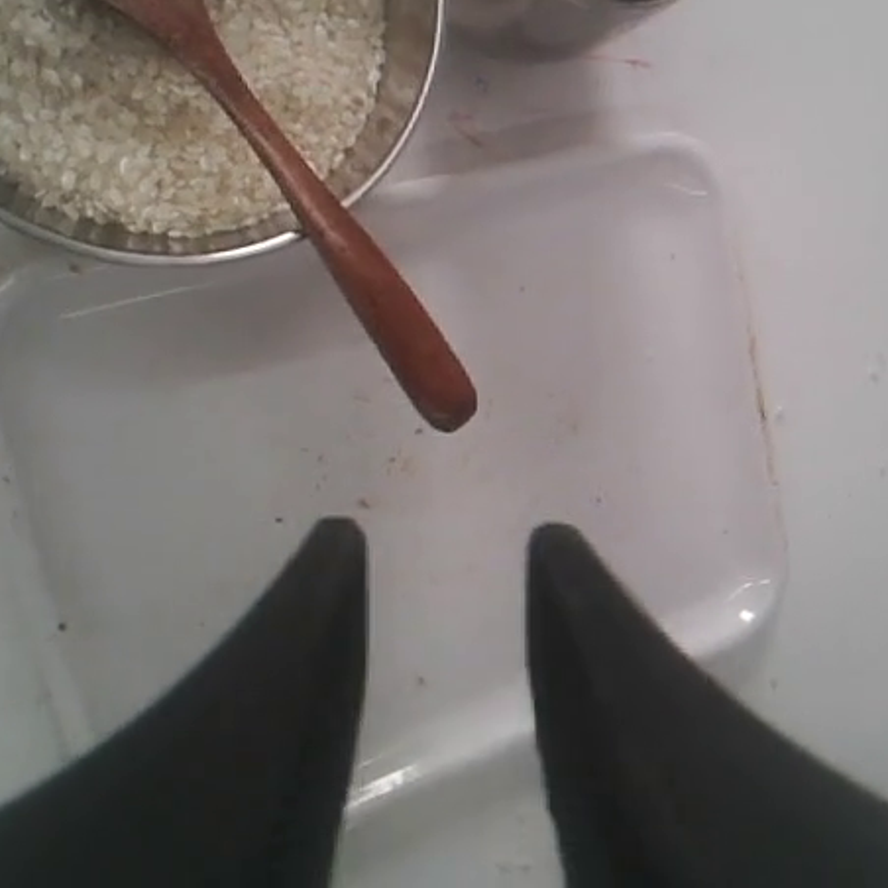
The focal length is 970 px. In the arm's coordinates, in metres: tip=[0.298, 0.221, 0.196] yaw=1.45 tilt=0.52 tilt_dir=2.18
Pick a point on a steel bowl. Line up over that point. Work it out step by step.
Steel bowl: pixel (401, 111)
Where the gripper would land: (189, 457)
Gap right in the image ≈ 0.043 m
Gap up in the image ≈ 0.098 m
Image right, in the arm's axes = (cos(yaw), sin(yaw)) = (cos(1.45), sin(1.45)) = (0.121, 0.993)
Image up, in the arm's axes = (-sin(yaw), cos(yaw)) = (-0.993, 0.121)
Move = gap right × image right + gap up × image up = 0.043 × (0.121, 0.993) + 0.098 × (-0.993, 0.121) = (-0.092, 0.055) m
New position = tip + move = (0.298, 0.221) + (-0.092, 0.055) = (0.206, 0.276) m
Distance to move = √((-0.092)² + 0.055²) = 0.107 m
Lined up to begin with (within 0.02 m)? 0.107 ≥ 0.02, so no
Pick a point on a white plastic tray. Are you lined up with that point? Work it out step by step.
White plastic tray: pixel (633, 439)
Where the gripper would land: (189, 457)
Gap right in the image ≈ 0.166 m
Gap up in the image ≈ 0.003 m
Image right, in the arm's axes = (cos(yaw), sin(yaw)) = (cos(1.45), sin(1.45)) = (0.121, 0.993)
Image up, in the arm's axes = (-sin(yaw), cos(yaw)) = (-0.993, 0.121)
Move = gap right × image right + gap up × image up = 0.166 × (0.121, 0.993) + 0.003 × (-0.993, 0.121) = (0.017, 0.165) m
New position = tip + move = (0.298, 0.221) + (0.017, 0.165) = (0.315, 0.386) m
Distance to move = √(0.017² + 0.165²) = 0.166 m
Lined up (within 0.02 m)? 0.166 ≥ 0.02, so no
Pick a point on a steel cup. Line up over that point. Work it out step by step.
Steel cup: pixel (535, 10)
Where the gripper would land: (189, 457)
Gap right in the image ≈ 0.088 m
Gap up in the image ≈ 0.135 m
Image right, in the arm's axes = (cos(yaw), sin(yaw)) = (cos(1.45), sin(1.45)) = (0.121, 0.993)
Image up, in the arm's axes = (-sin(yaw), cos(yaw)) = (-0.993, 0.121)
Move = gap right × image right + gap up × image up = 0.088 × (0.121, 0.993) + 0.135 × (-0.993, 0.121) = (-0.123, 0.104) m
New position = tip + move = (0.298, 0.221) + (-0.123, 0.104) = (0.175, 0.325) m
Distance to move = √((-0.123)² + 0.104²) = 0.161 m
Lined up to begin with (within 0.02 m)? 0.161 ≥ 0.02, so no
